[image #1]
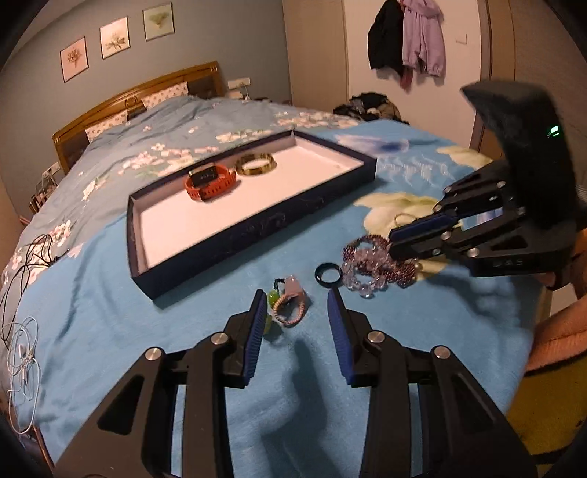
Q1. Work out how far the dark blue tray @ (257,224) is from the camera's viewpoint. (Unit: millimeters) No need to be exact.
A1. Approximately 200 mm

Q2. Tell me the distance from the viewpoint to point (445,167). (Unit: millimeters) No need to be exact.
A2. Approximately 307 mm

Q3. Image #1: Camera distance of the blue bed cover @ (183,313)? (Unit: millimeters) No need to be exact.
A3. Approximately 158 mm

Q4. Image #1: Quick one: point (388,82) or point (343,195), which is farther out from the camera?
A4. Point (388,82)

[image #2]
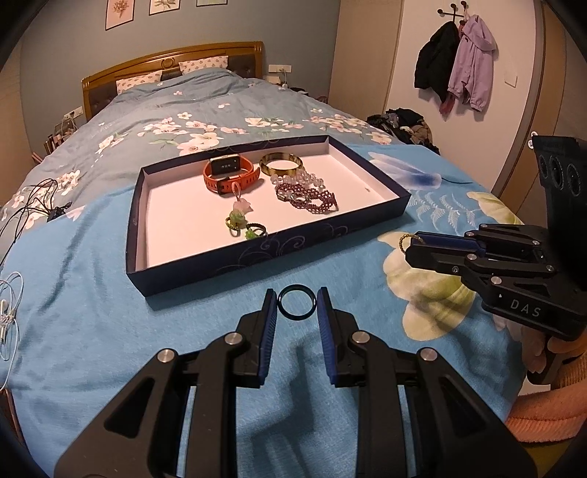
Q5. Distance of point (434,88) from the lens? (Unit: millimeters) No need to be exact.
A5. Approximately 1056 mm

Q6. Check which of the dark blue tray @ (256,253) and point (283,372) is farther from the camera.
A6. The dark blue tray @ (256,253)

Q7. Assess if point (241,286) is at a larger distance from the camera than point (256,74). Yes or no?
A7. No

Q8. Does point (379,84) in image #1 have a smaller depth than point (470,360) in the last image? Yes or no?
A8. No

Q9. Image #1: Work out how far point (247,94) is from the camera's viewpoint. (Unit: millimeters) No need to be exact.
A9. Approximately 2071 mm

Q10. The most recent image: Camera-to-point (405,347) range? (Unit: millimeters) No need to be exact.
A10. Approximately 144 mm

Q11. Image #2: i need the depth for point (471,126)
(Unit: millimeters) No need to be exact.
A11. Approximately 1048 mm

